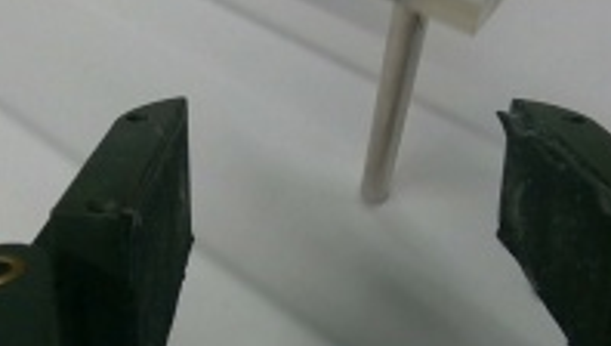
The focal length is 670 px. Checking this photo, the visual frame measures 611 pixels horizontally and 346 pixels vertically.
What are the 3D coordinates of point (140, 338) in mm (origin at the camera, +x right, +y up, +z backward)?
(-18, -17, -73)

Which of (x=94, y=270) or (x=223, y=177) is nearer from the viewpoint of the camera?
(x=94, y=270)

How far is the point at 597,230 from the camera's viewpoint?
0.245ft

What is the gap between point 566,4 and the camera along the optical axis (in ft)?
0.526

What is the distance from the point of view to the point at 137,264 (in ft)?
0.234

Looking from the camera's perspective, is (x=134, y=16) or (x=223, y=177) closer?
(x=223, y=177)

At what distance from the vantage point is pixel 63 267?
70 mm

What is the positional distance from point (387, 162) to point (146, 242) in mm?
67

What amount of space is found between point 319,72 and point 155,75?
4.1cm

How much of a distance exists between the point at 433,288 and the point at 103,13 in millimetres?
111

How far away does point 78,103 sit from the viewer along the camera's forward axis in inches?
6.43

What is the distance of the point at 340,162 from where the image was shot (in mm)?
148

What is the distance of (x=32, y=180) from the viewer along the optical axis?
15.5cm

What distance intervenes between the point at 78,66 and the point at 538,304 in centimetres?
12.1

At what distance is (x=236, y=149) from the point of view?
0.500ft

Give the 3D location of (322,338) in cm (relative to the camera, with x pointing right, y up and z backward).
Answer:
(0.3, -3.1, -13.2)

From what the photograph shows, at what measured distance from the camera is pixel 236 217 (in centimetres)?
14.5

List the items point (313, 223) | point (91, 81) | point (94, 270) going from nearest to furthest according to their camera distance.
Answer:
point (94, 270)
point (313, 223)
point (91, 81)

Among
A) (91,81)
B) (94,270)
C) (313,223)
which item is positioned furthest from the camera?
(91,81)

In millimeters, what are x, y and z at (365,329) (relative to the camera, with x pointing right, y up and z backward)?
(11, -29, -132)

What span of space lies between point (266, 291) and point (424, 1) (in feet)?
0.239
